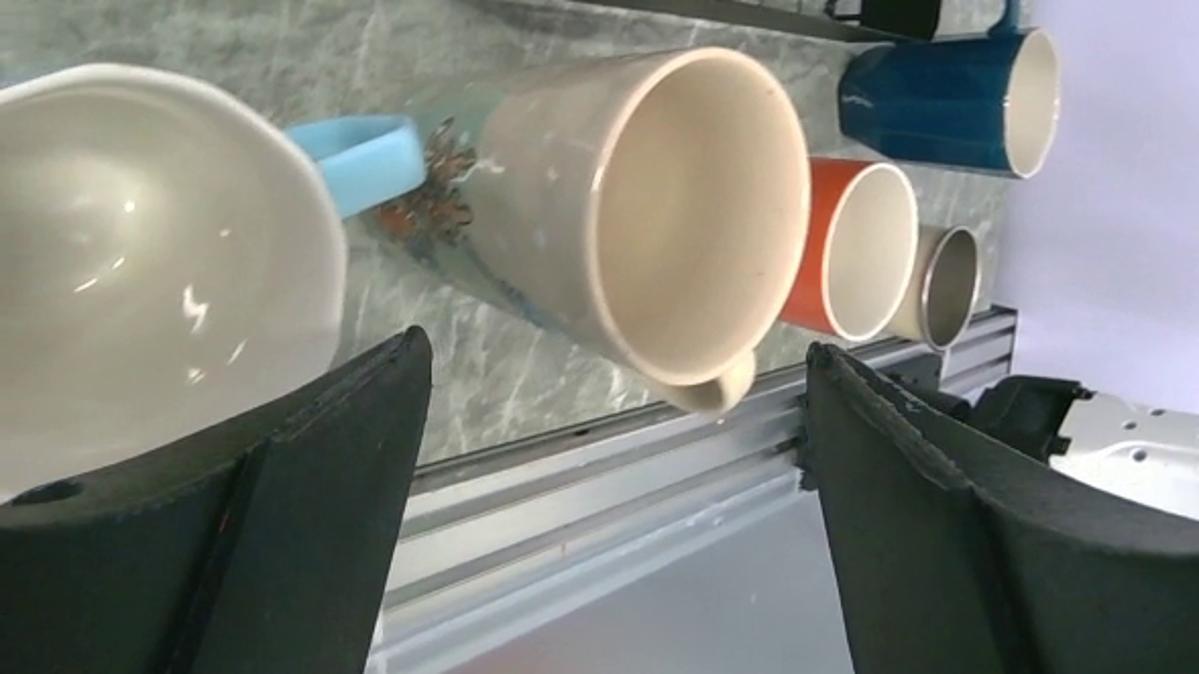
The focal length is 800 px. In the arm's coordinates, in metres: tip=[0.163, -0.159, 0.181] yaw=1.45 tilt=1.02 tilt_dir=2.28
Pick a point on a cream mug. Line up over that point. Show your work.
Cream mug: at (143, 208)
Going straight down, the gripper lands at: (252, 240)
Gap right in the picture ≈ -0.034 m
Gap up in the picture ≈ 0.016 m
Picture right, in the arm's axes = (cos(yaw), sin(yaw)) = (cos(1.45), sin(1.45)) = (0.121, 0.993)
Picture up, in the arm's axes = (-sin(yaw), cos(yaw)) = (-0.993, 0.121)
Move = gap right × picture right + gap up × picture up = -0.034 × (0.121, 0.993) + 0.016 × (-0.993, 0.121) = (-0.020, -0.032) m
New position = tip + move = (0.163, -0.159) + (-0.020, -0.032) = (0.143, -0.191) m
Distance to move = √((-0.020)² + (-0.032)²) = 0.038 m
Lined up before the move (within 0.02 m)? 0.038 ≥ 0.02, so no
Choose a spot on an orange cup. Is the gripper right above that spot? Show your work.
Orange cup: at (862, 243)
Going straight down, the gripper lands at: (252, 240)
Gap right in the picture ≈ 0.259 m
Gap up in the picture ≈ -0.022 m
Picture right, in the arm's axes = (cos(yaw), sin(yaw)) = (cos(1.45), sin(1.45)) = (0.121, 0.993)
Picture up, in the arm's axes = (-sin(yaw), cos(yaw)) = (-0.993, 0.121)
Move = gap right × picture right + gap up × picture up = 0.259 × (0.121, 0.993) + (-0.022) × (-0.993, 0.121) = (0.053, 0.255) m
New position = tip + move = (0.163, -0.159) + (0.053, 0.255) = (0.216, 0.096) m
Distance to move = √(0.053² + 0.255²) = 0.260 m
Lined up (within 0.02 m)? 0.260 ≥ 0.02, so no
